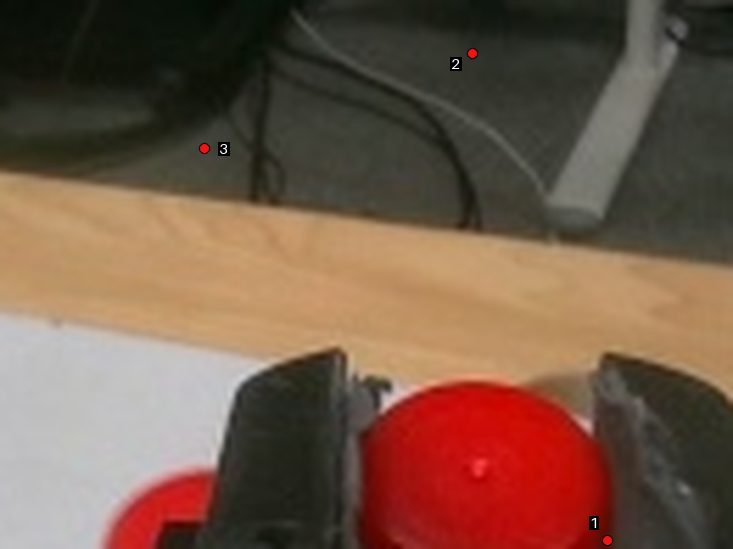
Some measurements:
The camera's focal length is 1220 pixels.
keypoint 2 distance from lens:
1.83 m.
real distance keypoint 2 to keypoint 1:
1.79 m.
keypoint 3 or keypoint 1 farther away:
Keypoint 3.
